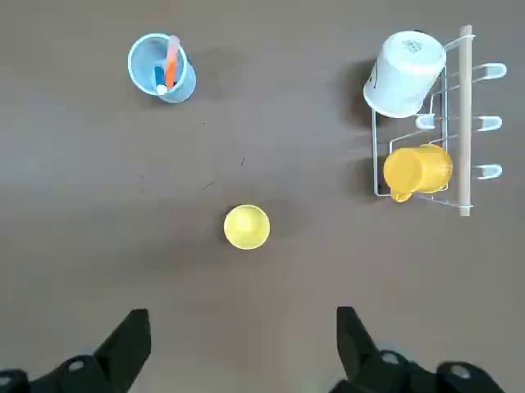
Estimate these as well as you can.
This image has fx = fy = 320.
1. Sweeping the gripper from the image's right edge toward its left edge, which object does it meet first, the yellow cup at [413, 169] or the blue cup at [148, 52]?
the yellow cup
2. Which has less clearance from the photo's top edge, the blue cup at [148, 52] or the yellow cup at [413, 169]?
the blue cup
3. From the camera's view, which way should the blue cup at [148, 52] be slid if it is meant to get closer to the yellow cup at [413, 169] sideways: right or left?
right
